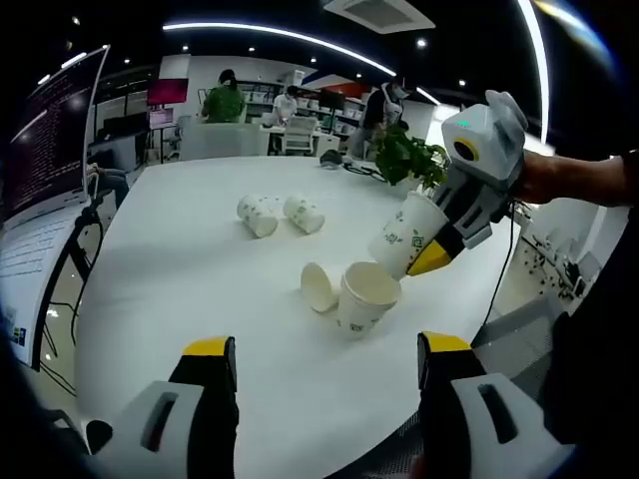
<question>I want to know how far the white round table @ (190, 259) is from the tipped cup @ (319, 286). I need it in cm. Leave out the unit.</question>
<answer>25</answer>
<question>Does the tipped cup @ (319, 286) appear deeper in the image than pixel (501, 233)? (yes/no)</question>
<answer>No.</answer>
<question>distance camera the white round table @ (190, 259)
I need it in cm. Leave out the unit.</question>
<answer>34</answer>
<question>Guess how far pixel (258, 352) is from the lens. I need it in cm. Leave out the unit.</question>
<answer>23</answer>
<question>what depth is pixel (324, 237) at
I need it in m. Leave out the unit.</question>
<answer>0.49</answer>
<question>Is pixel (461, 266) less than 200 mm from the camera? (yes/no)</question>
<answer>No.</answer>
